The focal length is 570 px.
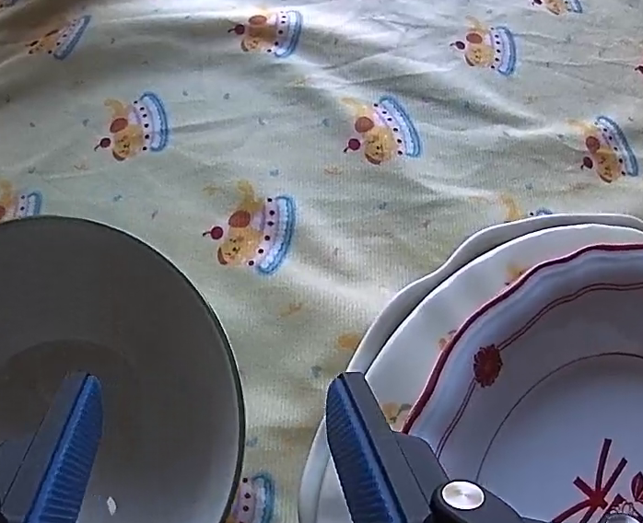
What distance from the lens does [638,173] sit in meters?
0.251

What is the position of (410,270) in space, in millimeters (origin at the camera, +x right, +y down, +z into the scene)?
(36, 4, 228)

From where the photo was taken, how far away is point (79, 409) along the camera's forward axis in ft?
0.326

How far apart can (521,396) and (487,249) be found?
52mm

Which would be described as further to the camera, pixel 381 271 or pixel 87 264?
pixel 381 271

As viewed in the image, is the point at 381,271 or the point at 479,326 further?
the point at 381,271

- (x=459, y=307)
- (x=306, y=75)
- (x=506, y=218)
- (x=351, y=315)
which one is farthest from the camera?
(x=306, y=75)

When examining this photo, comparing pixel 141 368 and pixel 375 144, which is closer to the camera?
pixel 141 368

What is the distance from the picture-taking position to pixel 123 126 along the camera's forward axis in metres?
0.252

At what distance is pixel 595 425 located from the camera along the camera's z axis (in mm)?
182

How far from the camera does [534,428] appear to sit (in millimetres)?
181

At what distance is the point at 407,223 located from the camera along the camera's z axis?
0.236 metres

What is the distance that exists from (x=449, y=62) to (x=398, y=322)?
0.506 feet

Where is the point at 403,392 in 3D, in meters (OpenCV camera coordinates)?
(0.026, 0.040, 0.170)

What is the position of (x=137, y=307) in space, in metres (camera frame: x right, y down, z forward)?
(-0.055, 0.014, 0.164)

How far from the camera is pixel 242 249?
230 mm

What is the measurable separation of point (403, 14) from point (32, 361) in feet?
0.810

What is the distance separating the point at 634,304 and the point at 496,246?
56 millimetres

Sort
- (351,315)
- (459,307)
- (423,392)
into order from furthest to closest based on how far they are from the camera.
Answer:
1. (351,315)
2. (459,307)
3. (423,392)

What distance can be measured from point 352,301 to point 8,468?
0.510ft

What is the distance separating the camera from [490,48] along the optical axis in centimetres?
27.8

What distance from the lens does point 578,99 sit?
0.879 ft

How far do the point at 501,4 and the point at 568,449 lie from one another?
0.238m
